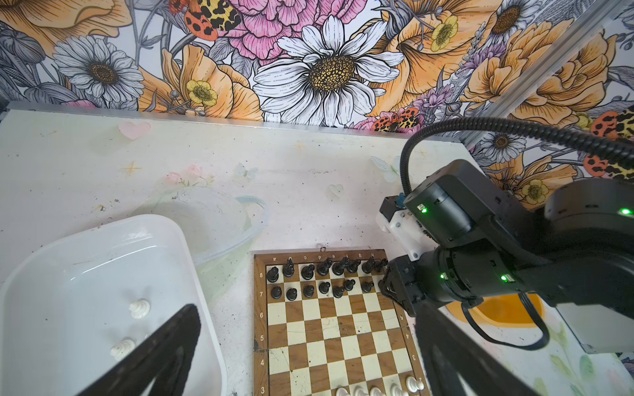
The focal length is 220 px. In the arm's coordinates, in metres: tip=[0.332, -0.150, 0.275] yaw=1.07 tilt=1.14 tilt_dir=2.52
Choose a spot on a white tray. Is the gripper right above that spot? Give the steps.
White tray: at (102, 233)
Spot straight below the gripper: (257, 358)
Gap right in the image ≈ -0.209 m
Gap up in the image ≈ 0.116 m
Image right, in the arm's axes = (cos(yaw), sin(yaw)) = (cos(1.07), sin(1.07)) = (0.480, 0.877)
Image up, in the arm's axes = (-sin(yaw), cos(yaw)) = (-0.877, 0.480)
Move = gap right · image right + gap up · image up = -0.209 · (0.480, 0.877) + 0.116 · (-0.877, 0.480) = (-0.202, -0.128) m
Goal = tip + move = (0.332, -0.150) + (-0.202, -0.128) = (0.130, -0.278) m
Distance to move = √((-0.202)² + (-0.128)²) = 0.239 m
Lined up (within 0.02 m)? 0.239 ≥ 0.02, so no
